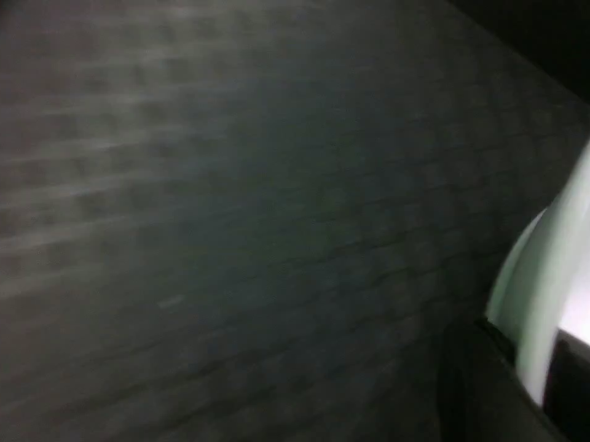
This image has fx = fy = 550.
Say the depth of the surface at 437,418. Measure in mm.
~167 millimeters.
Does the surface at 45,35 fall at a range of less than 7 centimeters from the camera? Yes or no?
No.
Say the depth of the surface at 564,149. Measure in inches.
~7.7 inches.
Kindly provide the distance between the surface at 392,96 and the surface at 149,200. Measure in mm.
~84 millimeters.
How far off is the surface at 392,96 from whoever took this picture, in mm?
~179 millimeters.
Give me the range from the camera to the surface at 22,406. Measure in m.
~0.138 meters.
